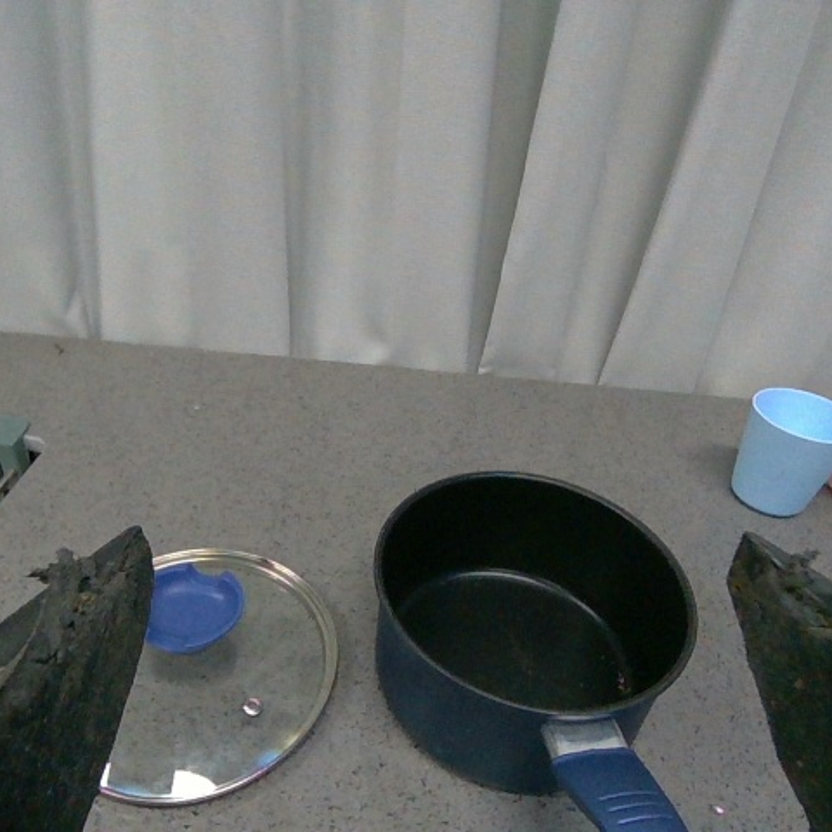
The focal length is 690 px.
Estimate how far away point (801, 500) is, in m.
0.544
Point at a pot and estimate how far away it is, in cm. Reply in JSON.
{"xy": [536, 623], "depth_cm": 43.5}
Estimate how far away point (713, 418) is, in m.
0.678
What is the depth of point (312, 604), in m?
0.441
